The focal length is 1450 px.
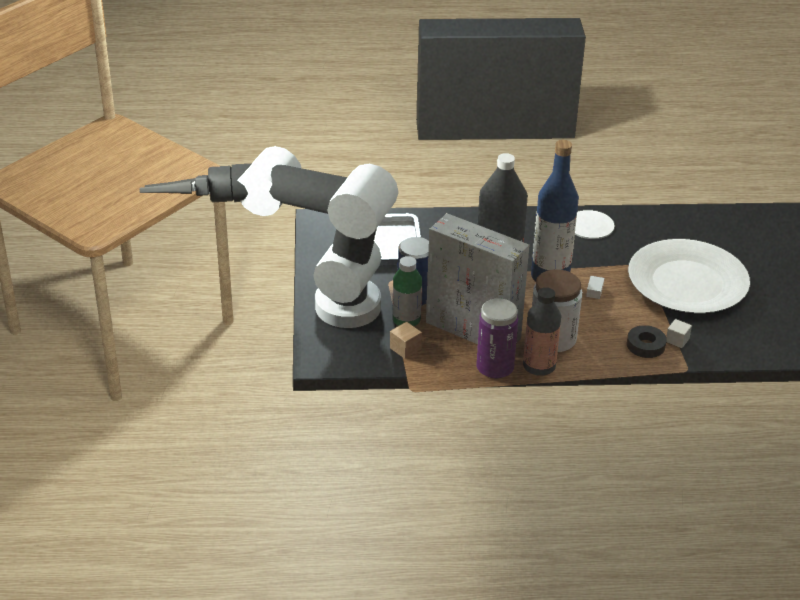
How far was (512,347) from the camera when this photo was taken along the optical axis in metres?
2.557

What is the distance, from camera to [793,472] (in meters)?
3.342

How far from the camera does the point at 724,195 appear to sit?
4.223m

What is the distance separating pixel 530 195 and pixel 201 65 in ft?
4.137

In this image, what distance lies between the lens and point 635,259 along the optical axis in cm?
284.7

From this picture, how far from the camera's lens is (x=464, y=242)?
254.9 centimetres

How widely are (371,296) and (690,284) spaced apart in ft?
2.046

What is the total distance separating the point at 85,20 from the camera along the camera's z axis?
135.35 inches

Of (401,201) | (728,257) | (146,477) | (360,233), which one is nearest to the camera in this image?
(360,233)

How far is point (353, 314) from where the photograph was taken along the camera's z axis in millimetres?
2677

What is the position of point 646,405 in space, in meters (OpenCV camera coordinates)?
(0.596, 0.255, 3.512)

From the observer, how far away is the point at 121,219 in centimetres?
329.1

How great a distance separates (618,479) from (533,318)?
2.970 feet

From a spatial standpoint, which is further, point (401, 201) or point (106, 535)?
point (401, 201)

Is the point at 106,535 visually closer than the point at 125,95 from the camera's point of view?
Yes

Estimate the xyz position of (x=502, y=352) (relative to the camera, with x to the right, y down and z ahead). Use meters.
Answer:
(0.180, 0.092, 2.550)

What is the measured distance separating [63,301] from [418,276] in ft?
4.782
